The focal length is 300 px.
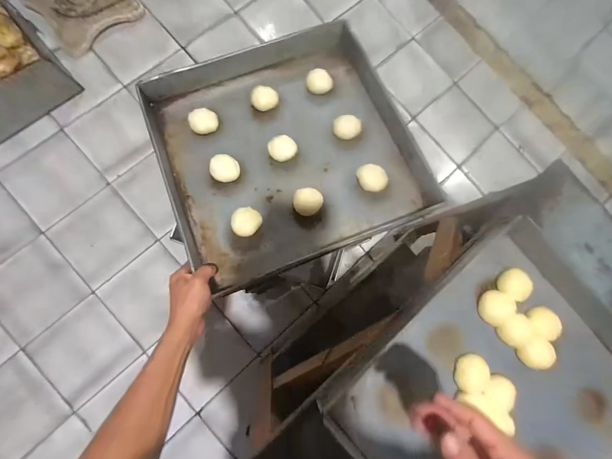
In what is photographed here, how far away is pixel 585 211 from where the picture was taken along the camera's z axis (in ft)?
1.921

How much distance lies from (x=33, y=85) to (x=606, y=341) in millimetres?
1913

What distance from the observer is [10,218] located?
4.261ft

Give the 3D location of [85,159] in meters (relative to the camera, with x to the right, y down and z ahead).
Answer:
(-0.959, -0.302, 1.300)

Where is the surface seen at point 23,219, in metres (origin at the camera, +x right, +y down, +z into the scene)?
(-1.261, -0.044, 1.335)

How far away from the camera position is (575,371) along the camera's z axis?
563 mm

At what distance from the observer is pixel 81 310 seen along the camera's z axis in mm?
1165

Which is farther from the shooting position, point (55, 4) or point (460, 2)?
point (460, 2)

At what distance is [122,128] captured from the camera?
1249mm

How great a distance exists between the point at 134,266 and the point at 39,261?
332mm

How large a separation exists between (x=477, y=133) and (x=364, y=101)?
3.924ft

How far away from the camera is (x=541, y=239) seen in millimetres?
595

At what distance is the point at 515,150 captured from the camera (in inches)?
59.46

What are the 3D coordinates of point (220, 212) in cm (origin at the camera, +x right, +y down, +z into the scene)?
(-16.6, -3.2, 58.1)

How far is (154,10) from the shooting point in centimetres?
135.3

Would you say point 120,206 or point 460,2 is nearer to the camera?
point 120,206

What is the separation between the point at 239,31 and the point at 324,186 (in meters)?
1.209

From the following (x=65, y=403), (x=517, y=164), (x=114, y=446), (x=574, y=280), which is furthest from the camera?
(x=517, y=164)

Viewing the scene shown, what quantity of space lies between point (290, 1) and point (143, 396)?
170.7cm

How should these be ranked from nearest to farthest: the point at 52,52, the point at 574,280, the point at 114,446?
the point at 114,446 < the point at 574,280 < the point at 52,52

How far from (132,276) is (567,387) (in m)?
1.360

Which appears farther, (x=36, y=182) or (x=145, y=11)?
(x=145, y=11)

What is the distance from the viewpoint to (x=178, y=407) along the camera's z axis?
1.296 metres
